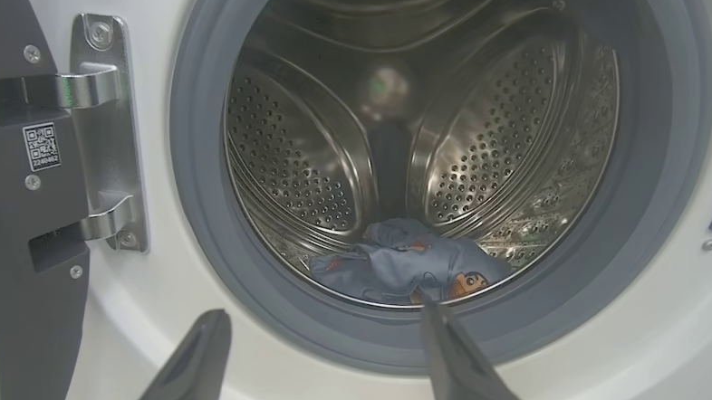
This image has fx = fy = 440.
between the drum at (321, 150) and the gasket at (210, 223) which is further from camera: The drum.
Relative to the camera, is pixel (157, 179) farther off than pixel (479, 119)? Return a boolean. False
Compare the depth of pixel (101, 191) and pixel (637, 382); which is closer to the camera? Pixel (101, 191).
